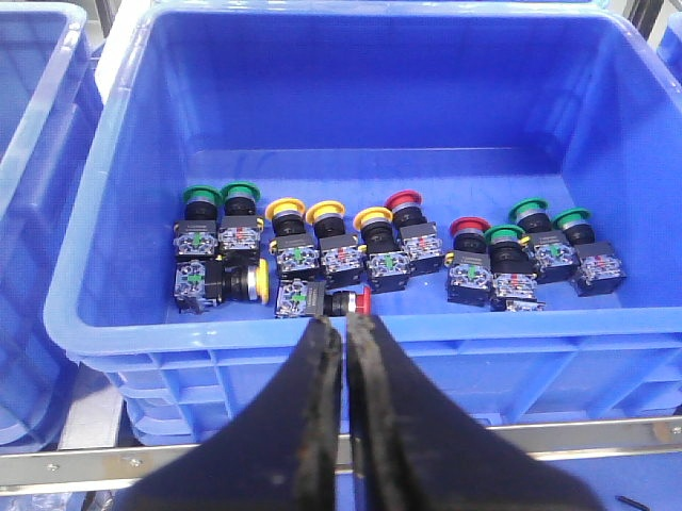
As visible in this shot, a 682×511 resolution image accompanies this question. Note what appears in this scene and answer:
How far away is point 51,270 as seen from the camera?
365mm

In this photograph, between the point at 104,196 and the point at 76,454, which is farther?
the point at 76,454

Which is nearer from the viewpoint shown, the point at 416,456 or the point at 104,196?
the point at 416,456

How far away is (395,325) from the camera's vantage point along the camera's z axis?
26.9 cm

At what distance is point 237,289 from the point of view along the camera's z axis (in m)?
0.432

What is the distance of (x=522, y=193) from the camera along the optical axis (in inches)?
21.73

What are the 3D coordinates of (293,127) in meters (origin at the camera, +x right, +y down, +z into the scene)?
(-0.051, -0.110, 0.548)

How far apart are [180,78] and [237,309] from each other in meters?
0.222

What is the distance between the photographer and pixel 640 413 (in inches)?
15.48

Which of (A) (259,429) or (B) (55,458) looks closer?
(A) (259,429)

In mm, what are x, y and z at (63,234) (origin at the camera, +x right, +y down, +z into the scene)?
(-195, 2, 368)

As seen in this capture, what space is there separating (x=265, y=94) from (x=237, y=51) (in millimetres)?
52

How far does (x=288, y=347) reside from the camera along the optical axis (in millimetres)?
273

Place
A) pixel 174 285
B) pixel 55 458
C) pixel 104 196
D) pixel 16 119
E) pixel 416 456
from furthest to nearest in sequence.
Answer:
1. pixel 16 119
2. pixel 174 285
3. pixel 55 458
4. pixel 104 196
5. pixel 416 456

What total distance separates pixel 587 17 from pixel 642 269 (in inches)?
8.94

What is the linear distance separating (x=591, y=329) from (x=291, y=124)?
36.5 centimetres

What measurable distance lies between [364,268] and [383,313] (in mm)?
43

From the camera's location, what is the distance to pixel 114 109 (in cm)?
35.9

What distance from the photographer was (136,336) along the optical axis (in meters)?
0.256

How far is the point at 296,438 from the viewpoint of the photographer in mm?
67

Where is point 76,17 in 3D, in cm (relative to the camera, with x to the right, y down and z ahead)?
(-21.8, -17.6, 43.2)

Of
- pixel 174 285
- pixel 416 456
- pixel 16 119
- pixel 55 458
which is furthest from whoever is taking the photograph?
pixel 16 119

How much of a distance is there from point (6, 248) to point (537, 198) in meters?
0.429
